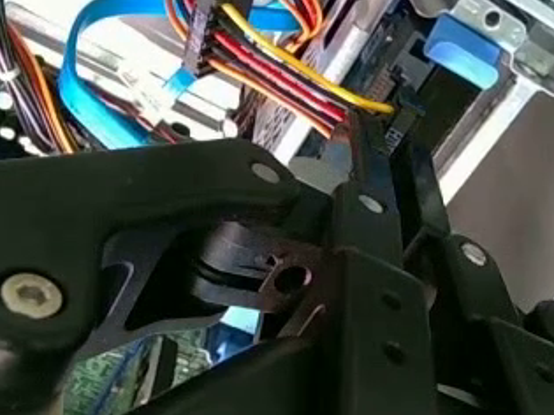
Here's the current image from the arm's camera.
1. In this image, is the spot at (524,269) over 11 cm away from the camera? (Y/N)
Y
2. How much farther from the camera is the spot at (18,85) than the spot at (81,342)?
roughly 17.6 cm
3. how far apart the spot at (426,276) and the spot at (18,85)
roughly 17.9 cm
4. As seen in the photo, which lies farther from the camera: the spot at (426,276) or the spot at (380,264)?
the spot at (426,276)
